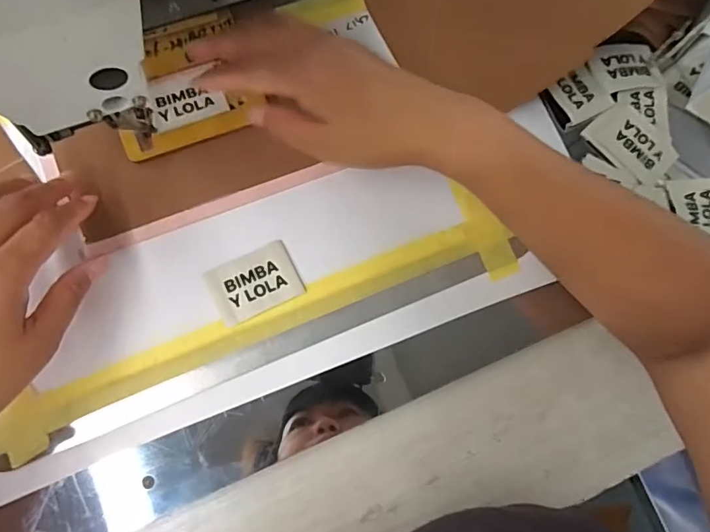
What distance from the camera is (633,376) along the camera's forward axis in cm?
36.4

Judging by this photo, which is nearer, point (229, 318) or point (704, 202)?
point (229, 318)

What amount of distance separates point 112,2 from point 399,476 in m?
0.315

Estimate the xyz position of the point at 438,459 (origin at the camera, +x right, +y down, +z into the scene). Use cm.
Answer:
(5.8, 13.5, 33.8)

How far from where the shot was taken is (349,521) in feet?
1.076

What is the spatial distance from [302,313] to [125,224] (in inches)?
5.38

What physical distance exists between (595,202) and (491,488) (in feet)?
0.668

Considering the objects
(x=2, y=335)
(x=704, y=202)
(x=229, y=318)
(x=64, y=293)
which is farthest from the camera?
(x=704, y=202)

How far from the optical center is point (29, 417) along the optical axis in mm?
303

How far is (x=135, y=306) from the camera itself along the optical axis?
329mm

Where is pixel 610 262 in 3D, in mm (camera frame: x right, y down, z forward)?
(156, -2, 295)

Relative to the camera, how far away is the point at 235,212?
343 mm

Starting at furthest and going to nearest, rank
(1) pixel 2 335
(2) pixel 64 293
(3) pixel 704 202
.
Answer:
(3) pixel 704 202 > (2) pixel 64 293 > (1) pixel 2 335

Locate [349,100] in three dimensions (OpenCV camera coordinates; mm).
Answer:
(-3, -94, 274)

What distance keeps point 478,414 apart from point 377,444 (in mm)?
76

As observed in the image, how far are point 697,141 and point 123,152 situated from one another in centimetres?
47.2

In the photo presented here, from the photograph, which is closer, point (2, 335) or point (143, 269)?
point (2, 335)

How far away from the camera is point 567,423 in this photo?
0.349 metres

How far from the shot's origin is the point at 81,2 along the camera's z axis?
0.608 ft

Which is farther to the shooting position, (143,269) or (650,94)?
(650,94)

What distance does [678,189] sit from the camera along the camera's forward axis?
0.376 m

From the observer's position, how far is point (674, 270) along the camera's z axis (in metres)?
0.280

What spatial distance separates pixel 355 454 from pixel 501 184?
0.206m
